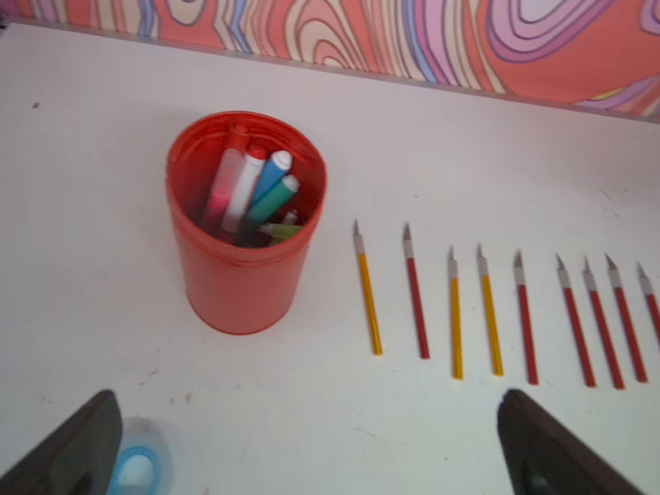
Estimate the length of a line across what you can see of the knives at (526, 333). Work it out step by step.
Real size: about 13.0 cm
Endpoints: (517, 252), (533, 384)
Size in pixels = sqrt((533 - 517)^2 + (384 - 252)^2) = 133 px
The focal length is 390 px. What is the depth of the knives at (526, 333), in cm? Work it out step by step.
Distance from the camera = focal length * real size / size in pixels = 390 * 13.0 / 133 = 38.1 cm
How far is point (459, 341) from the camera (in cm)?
36.5
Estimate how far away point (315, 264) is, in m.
0.388
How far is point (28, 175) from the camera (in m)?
0.390
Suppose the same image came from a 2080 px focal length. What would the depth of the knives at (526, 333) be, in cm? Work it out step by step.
Distance from the camera = focal length * real size / size in pixels = 2080 * 13.0 / 133 = 203.3 cm
